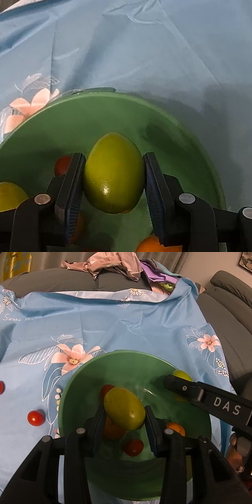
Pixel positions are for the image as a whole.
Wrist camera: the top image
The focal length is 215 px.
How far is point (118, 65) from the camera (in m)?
0.30
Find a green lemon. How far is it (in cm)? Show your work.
Pixel: (113, 178)
Opposite edges: (83, 174), (145, 172)
Size in the image = sqrt((145 - 83)**2 + (174 - 172)**2) = 62 px
Physical size ~ 3.0 cm
Distance from the camera = focal length * physical size / size in the image = 215 * 3.0 / 62 = 10.4 cm
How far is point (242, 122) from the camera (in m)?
0.19
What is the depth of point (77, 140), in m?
0.21
